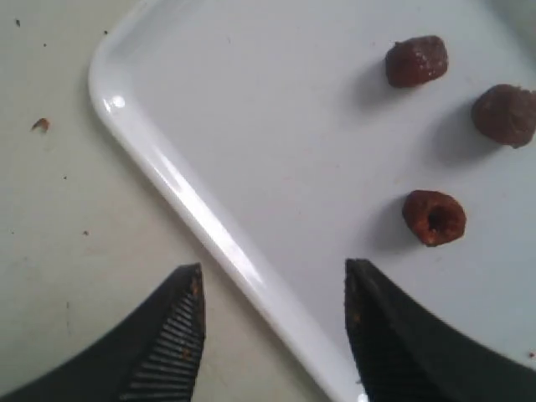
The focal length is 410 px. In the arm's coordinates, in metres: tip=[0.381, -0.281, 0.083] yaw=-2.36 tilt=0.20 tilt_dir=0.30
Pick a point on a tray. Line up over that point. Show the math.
Tray: pixel (255, 109)
Going straight down, the gripper lands at: (303, 193)
Offset right in the image ≈ -0.026 m
Offset up in the image ≈ 0.042 m
Image right, in the arm's axes = (cos(yaw), sin(yaw)) = (cos(-2.36), sin(-2.36)) = (-0.710, -0.704)
Image up, in the arm's axes = (-sin(yaw), cos(yaw)) = (0.704, -0.710)
Move = offset right × image right + offset up × image up = -0.026 × (-0.710, -0.704) + 0.042 × (0.704, -0.710) = (0.048, -0.012) m
Target = tip + move = (0.381, -0.281) + (0.048, -0.012) = (0.429, -0.293) m
Length of the move = √(0.048² + (-0.012)²) = 0.049 m
Lined up already (within 0.02 m)? 0.049 ≥ 0.02, so no
